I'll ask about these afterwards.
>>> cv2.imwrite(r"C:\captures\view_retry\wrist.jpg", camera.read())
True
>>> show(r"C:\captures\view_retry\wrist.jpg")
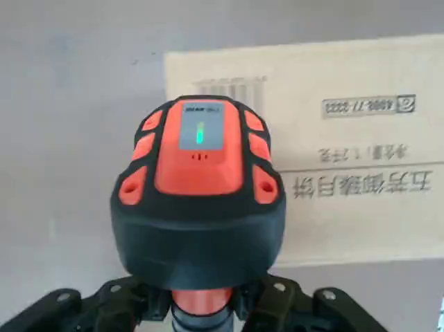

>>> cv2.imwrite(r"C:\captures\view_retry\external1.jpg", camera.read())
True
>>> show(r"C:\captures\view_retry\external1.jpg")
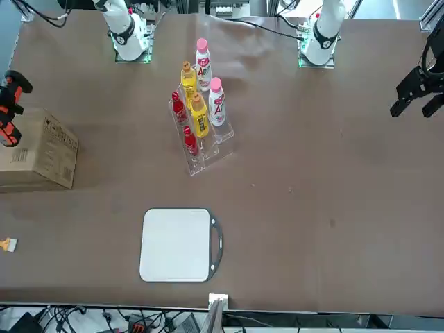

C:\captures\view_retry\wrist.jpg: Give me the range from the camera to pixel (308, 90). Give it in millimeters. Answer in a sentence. Pixel (308, 90) sits 221 mm from the camera.
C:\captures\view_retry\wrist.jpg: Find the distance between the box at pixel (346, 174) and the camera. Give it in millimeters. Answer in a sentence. Seen from the camera, the box at pixel (346, 174) lies at a depth of 234 mm.
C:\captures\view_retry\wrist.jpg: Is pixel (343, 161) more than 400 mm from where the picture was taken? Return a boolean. false
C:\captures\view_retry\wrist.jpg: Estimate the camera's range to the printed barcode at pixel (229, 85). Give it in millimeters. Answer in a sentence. The distance from the camera to the printed barcode at pixel (229, 85) is 222 mm.
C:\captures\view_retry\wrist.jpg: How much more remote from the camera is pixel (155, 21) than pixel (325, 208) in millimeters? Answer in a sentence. From the viewpoint, pixel (155, 21) is farther than pixel (325, 208) by approximately 186 mm.
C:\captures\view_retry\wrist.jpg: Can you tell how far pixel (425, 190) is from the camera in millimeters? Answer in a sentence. The distance between the lens and pixel (425, 190) is 235 mm.
